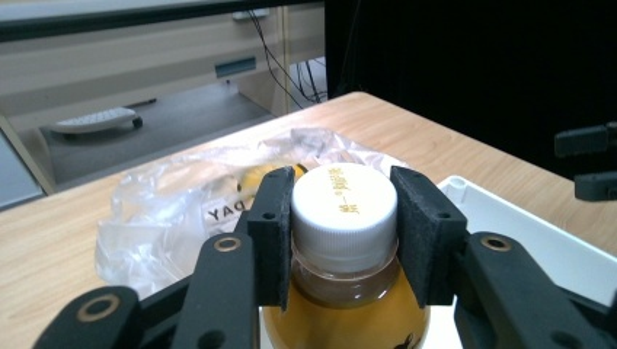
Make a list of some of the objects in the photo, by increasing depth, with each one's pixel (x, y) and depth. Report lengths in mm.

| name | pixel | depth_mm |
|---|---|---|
| white plastic tray | [571, 262] | 266 |
| clear plastic bag | [163, 213] | 295 |

